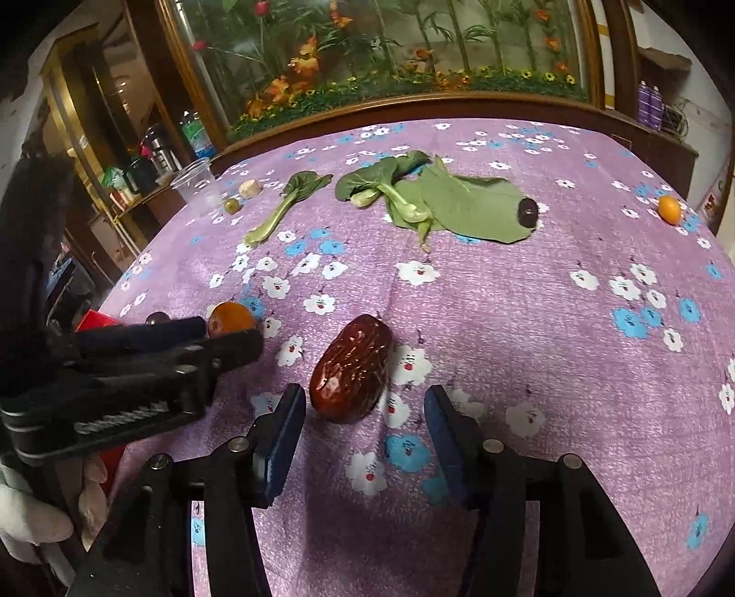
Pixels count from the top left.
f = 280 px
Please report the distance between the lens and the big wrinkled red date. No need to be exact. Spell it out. one hundred sixteen millimetres
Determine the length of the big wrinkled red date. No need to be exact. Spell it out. fifty-two millimetres
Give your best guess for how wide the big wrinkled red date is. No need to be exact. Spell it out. thirty-one millimetres
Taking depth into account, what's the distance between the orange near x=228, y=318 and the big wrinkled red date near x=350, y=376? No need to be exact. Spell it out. ninety-two millimetres
